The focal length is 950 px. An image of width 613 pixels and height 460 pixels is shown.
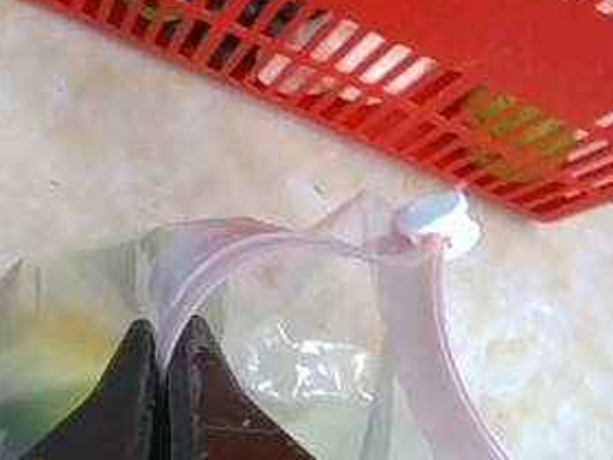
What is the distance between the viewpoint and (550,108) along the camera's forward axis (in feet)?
1.64

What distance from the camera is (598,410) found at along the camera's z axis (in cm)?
59.5

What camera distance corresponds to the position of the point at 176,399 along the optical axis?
0.11 meters

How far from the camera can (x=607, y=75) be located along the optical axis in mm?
465

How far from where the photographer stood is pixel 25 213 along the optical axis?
47.2 cm

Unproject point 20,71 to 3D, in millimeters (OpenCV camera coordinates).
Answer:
(-157, -87, 500)

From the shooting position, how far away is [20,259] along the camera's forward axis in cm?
46.2

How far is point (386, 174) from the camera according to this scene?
1.933 feet

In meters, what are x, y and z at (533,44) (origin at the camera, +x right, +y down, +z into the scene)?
(0.103, -0.086, 0.455)

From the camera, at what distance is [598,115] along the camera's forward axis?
495 millimetres

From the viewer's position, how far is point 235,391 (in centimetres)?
11.3

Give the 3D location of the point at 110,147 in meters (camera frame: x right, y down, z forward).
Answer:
(-0.108, -0.045, 0.509)
